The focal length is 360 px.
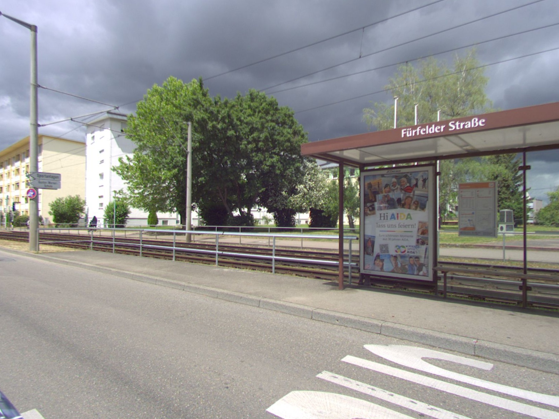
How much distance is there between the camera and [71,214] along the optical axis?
44.5 m

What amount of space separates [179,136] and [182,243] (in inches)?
355

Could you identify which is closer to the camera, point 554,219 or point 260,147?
point 260,147

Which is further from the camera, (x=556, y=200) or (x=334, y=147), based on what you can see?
(x=556, y=200)

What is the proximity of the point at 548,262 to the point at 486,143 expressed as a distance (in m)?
8.10

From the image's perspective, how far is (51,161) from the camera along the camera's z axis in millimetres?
56794

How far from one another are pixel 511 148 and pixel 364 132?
2284 mm

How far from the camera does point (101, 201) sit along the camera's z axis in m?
41.1

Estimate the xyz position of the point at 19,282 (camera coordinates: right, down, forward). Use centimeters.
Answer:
(-591, 161, 798)

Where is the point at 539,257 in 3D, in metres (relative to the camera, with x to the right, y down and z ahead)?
(8.86, 1.58, 12.49)

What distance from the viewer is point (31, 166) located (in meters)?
61.0

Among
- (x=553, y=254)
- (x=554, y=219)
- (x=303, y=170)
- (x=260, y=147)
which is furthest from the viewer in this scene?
(x=554, y=219)

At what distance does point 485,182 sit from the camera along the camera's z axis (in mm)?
5536

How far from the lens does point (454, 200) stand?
19.2ft

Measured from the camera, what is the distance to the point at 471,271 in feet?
17.6

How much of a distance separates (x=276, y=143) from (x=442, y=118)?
25.5 m

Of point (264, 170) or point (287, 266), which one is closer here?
point (287, 266)

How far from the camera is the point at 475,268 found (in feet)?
18.0

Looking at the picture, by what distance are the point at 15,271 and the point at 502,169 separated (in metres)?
32.6

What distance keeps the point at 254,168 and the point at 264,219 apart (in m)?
24.5

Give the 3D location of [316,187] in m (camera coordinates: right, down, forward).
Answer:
(2.91, -1.77, 28.83)

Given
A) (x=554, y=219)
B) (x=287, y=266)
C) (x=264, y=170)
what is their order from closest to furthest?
(x=287, y=266), (x=264, y=170), (x=554, y=219)

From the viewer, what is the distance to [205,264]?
11.9m
